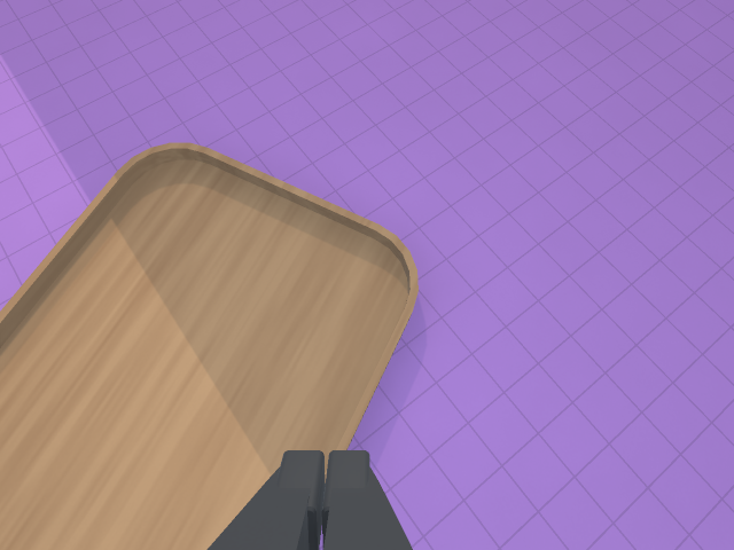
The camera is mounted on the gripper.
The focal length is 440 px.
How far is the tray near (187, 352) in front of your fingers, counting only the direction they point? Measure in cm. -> 6.3 cm
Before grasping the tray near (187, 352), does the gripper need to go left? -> yes
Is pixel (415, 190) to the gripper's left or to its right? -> right
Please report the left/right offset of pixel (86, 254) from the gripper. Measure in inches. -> left by 4.0 in
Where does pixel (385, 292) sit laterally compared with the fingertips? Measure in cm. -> right by 1.7 cm
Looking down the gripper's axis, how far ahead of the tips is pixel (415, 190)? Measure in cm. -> 11.0 cm
